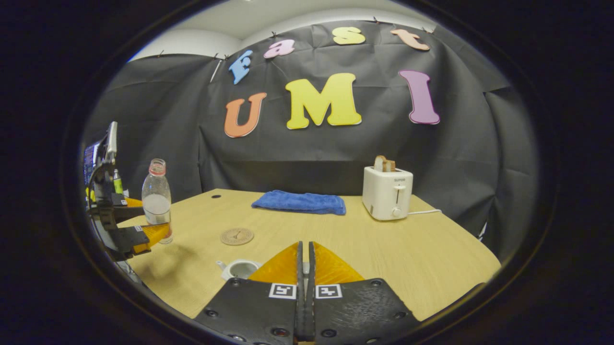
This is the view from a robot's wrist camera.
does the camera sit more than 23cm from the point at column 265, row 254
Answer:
yep
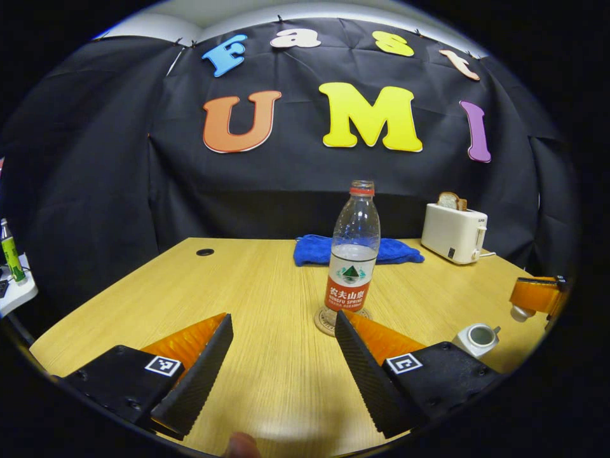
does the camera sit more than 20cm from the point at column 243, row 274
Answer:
yep
